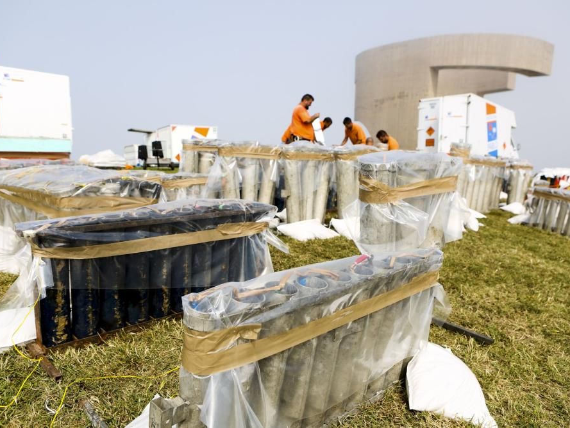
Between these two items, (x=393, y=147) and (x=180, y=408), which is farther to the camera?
(x=393, y=147)

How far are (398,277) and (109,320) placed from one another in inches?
87.2

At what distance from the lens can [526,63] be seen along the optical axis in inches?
1095

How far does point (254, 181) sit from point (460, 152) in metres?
5.07

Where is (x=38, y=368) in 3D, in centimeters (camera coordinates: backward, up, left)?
(-269, -102, 162)

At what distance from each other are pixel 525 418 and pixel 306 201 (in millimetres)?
4799

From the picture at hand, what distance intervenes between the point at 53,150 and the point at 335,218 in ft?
24.2

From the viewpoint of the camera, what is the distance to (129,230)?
3.12 m

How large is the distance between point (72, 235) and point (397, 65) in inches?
1215

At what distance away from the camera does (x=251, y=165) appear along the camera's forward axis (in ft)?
21.6

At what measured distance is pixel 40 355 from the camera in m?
2.78

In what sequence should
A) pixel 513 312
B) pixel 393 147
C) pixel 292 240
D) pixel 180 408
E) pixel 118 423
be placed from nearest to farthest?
pixel 180 408
pixel 118 423
pixel 513 312
pixel 292 240
pixel 393 147

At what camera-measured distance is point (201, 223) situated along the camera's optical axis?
3.45 metres

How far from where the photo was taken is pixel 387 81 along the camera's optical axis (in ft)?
101

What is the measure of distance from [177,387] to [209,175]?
14.1 ft

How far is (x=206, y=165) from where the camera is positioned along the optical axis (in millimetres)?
7190

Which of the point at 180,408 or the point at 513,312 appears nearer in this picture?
the point at 180,408

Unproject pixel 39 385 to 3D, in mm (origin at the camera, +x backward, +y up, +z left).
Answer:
(-2535, -1063, 1523)

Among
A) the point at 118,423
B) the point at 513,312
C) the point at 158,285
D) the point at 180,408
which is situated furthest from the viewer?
the point at 513,312

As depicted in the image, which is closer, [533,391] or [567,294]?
[533,391]

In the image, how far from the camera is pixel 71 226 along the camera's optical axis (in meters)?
2.87

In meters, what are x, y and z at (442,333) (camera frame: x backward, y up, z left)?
(-3.44, -1.03, -1.36)

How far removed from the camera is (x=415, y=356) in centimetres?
265
